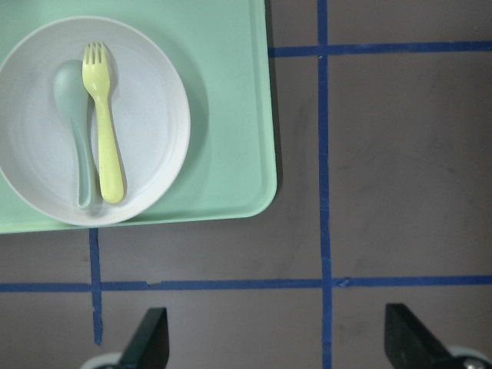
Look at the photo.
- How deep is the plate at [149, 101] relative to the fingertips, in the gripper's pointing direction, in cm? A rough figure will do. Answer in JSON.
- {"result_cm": 21}
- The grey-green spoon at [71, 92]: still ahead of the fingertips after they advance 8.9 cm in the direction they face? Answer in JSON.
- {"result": true}
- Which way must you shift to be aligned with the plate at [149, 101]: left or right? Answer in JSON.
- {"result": "left"}
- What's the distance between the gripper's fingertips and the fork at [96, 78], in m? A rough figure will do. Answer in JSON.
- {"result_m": 0.29}
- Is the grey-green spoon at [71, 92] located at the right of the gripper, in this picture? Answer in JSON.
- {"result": false}
